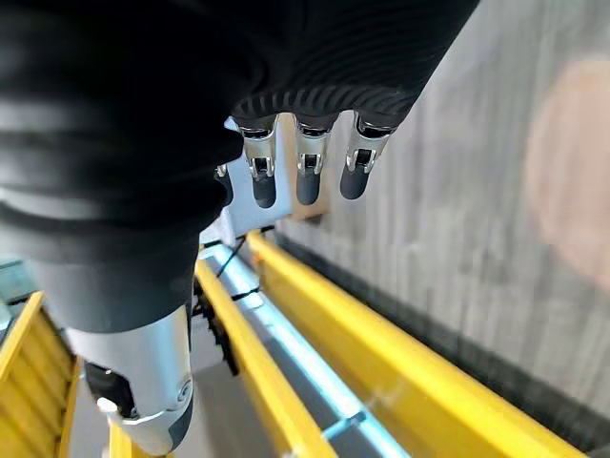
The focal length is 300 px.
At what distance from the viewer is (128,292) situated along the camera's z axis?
61 millimetres

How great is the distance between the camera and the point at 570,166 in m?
0.427

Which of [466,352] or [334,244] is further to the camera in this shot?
[334,244]

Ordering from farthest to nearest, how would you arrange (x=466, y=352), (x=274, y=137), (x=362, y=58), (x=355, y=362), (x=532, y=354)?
(x=355, y=362) → (x=466, y=352) → (x=532, y=354) → (x=274, y=137) → (x=362, y=58)

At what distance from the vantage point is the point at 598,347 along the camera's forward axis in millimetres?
462

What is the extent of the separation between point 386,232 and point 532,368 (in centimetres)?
40.6

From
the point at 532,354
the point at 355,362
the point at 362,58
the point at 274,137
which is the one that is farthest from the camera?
the point at 355,362

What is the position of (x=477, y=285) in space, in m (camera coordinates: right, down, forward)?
(0.382, 0.086, 0.616)

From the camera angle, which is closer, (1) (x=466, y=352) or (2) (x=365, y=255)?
(1) (x=466, y=352)

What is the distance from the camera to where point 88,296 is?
0.059 m

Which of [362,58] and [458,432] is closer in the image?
[362,58]

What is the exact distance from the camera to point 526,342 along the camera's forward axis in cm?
55.9

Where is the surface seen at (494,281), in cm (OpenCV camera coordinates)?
(39.3, 7.2, 58.3)

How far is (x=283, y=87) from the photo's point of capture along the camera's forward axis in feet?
0.229

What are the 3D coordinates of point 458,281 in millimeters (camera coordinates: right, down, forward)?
(363, 81, 651)

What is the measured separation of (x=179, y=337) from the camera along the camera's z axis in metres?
0.074

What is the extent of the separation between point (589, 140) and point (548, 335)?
32.6 cm

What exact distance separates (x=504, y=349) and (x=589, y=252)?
25.5 cm

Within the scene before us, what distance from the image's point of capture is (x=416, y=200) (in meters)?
0.681

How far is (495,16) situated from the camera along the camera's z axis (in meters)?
0.432

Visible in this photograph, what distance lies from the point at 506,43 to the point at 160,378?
1.946 ft

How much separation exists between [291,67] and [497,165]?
1.890 feet

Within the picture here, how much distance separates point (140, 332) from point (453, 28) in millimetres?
94
